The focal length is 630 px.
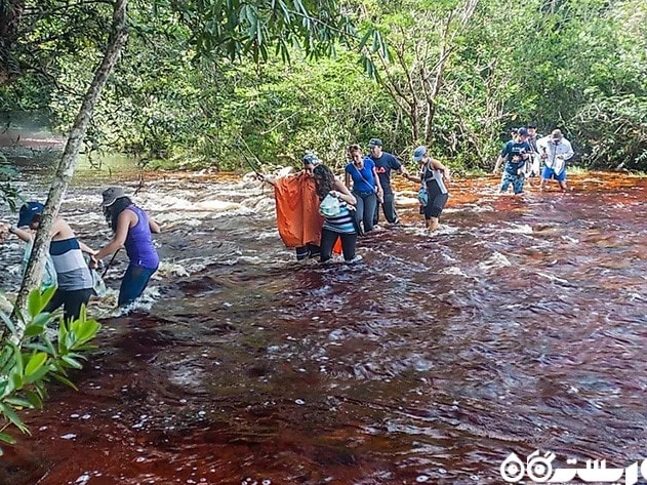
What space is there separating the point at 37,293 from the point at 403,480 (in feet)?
8.59

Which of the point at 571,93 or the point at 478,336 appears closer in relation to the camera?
the point at 478,336

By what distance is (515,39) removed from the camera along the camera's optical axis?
2140 cm

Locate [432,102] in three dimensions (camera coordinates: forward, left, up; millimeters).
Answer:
(20159, -3490, 4515)

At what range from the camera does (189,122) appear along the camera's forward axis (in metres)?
8.31

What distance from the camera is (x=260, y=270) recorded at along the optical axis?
9.86 metres

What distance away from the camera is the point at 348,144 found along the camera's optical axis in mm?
22203

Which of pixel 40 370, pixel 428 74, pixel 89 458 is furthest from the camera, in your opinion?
pixel 428 74

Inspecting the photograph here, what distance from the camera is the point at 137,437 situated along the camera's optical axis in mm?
4596

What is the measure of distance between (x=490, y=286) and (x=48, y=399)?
5.68 m

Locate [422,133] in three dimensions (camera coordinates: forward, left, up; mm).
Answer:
(21361, -3378, 3697)

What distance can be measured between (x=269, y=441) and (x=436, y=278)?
505cm

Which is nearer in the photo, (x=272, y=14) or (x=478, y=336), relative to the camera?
(x=272, y=14)

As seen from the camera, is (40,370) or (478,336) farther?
(478,336)

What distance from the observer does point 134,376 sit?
18.8ft

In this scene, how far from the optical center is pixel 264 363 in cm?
605

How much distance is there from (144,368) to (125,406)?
851 millimetres

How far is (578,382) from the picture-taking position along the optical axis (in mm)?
5455

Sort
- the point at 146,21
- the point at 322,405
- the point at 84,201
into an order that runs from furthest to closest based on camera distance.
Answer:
the point at 84,201
the point at 146,21
the point at 322,405

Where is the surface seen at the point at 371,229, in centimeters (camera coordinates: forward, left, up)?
(1224, -93, 26)

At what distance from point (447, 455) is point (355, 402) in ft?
3.37

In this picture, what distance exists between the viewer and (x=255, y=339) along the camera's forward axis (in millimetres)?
6727

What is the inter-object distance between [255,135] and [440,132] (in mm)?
6494
